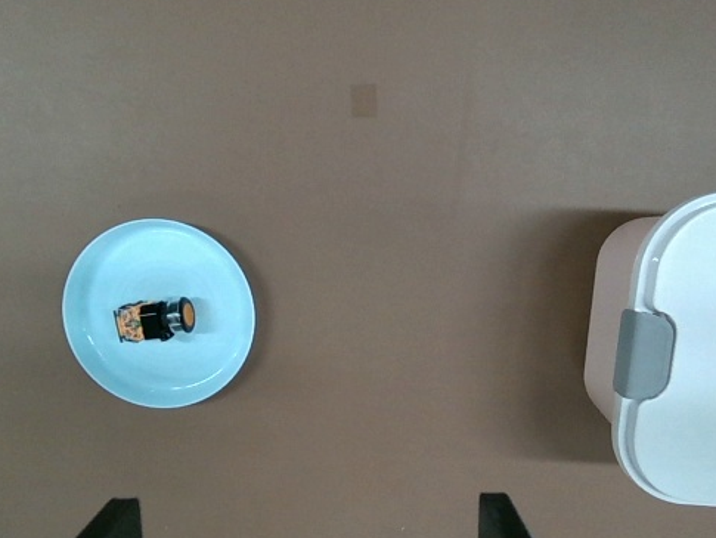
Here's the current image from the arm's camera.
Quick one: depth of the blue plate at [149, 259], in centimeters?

55cm.

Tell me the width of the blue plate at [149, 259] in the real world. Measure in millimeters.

188mm.

